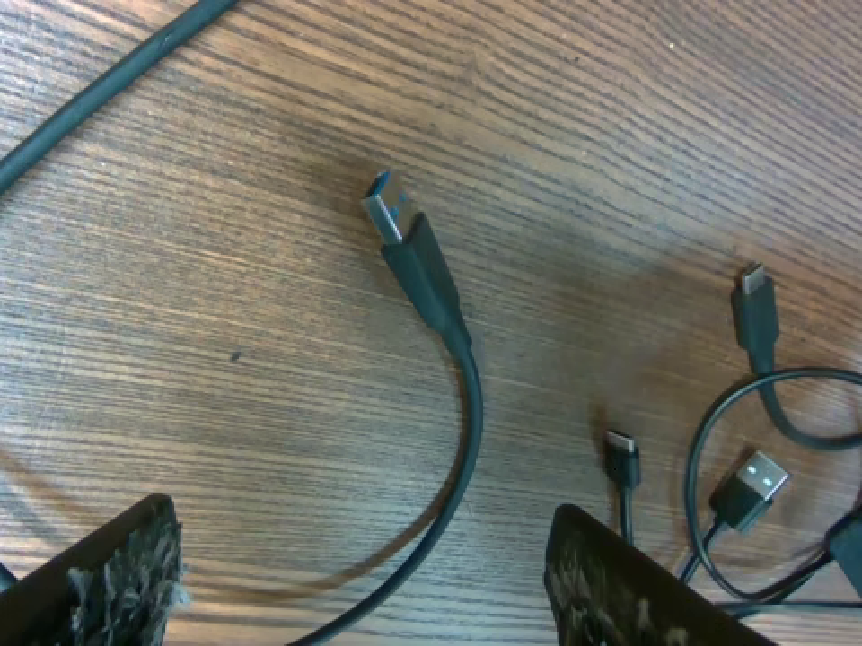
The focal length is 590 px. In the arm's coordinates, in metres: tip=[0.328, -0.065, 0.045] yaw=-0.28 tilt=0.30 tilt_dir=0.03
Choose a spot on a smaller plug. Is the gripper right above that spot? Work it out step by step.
Smaller plug: pixel (742, 496)
Going straight down, the gripper lands at: (301, 376)
Offset right in the picture ≈ 0.163 m
Offset up in the picture ≈ -0.070 m
Picture right, in the arm's axes = (cos(yaw), sin(yaw)) = (cos(-0.28), sin(-0.28)) = (0.961, -0.276)
Picture up, in the arm's axes = (-sin(yaw), cos(yaw)) = (0.276, 0.961)
Move = offset right * picture right + offset up * picture up = 0.163 * (0.961, -0.276) + (-0.070) * (0.276, 0.961) = (0.137, -0.112) m
Goal = tip + move = (0.328, -0.065) + (0.137, -0.112) = (0.465, -0.177) m
Distance to move = sqrt(0.137^2 + (-0.112)^2) = 0.177 m
Lined up (within 0.02 m)? 0.177 >= 0.02, so no
